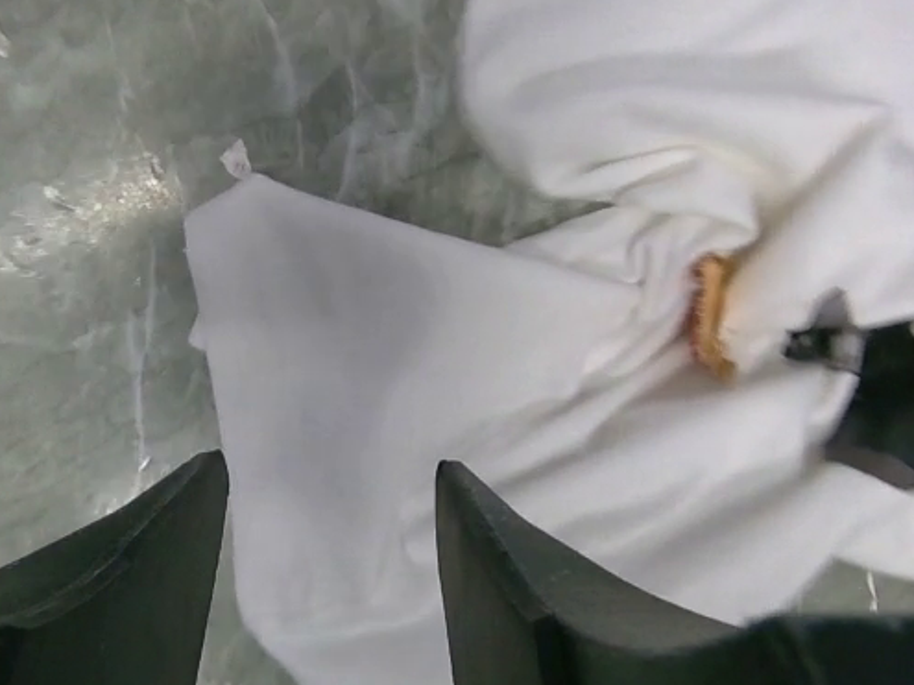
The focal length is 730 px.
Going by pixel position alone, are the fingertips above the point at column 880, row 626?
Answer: yes
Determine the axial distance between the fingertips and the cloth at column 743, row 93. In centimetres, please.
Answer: 13.9
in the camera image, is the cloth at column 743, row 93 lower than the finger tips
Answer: no
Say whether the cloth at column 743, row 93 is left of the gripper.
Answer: no
